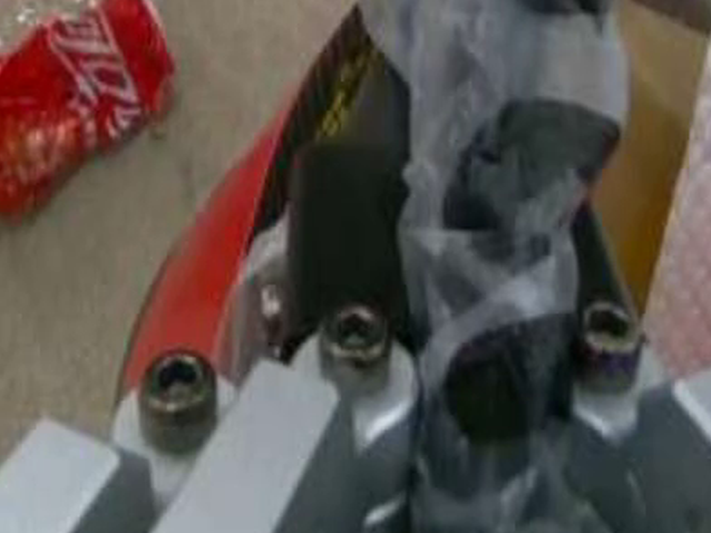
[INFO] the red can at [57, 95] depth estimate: 0.48 meters.
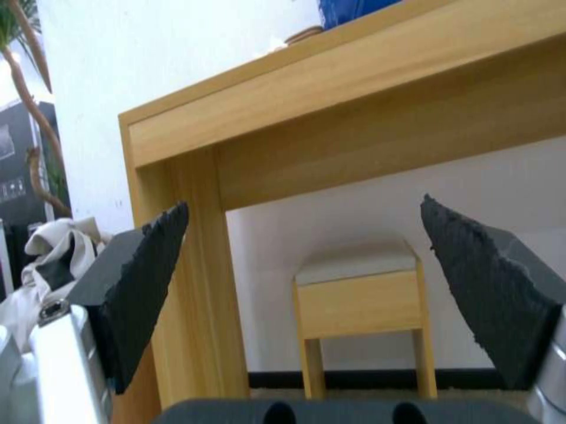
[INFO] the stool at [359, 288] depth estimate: 0.73 meters.
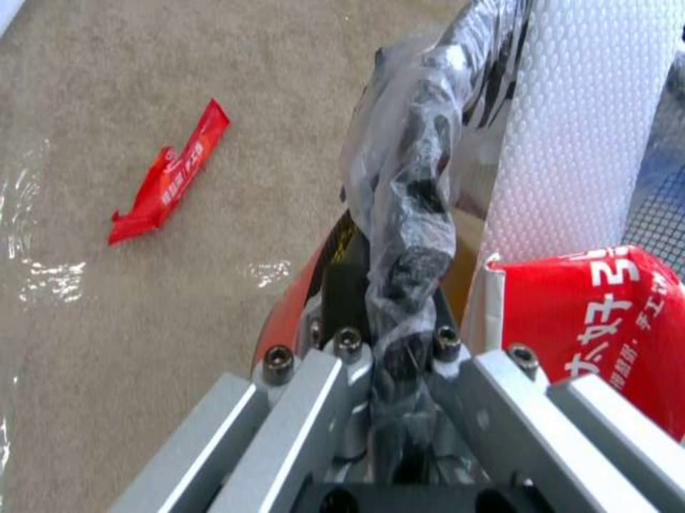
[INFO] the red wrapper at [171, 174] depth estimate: 0.47 meters.
